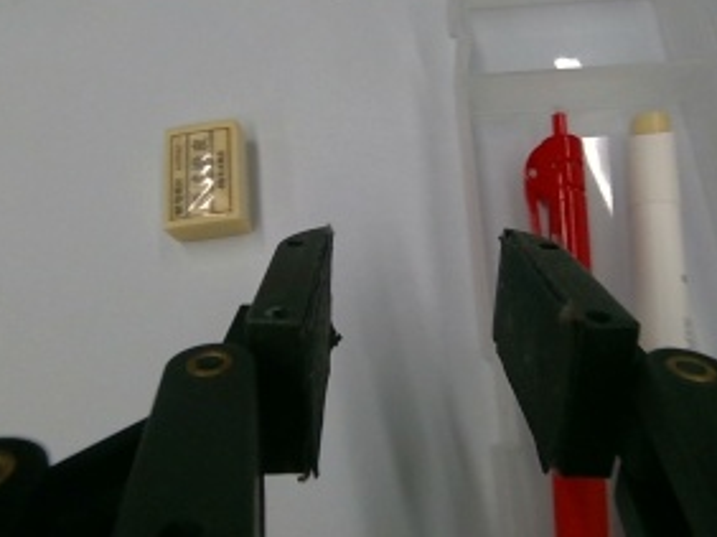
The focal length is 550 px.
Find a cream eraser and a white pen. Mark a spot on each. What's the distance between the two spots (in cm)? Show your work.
Cream eraser: pixel (207, 179), depth: about 15.7 cm
White pen: pixel (657, 232), depth: about 14.1 cm
Gap across the image: about 12.1 cm
Depth gap = 15.7 - 14.1 = 1.6 cm
Straight-line distance = sqrt(gap across the image^2 + depth gap^2) = sqrt(12.1^2 + 1.6^2) = 12.2 cm
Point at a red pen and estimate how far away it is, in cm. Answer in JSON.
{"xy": [565, 199], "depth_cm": 14.9}
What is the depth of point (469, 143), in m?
0.163
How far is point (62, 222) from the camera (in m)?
0.171
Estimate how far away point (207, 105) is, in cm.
18.2
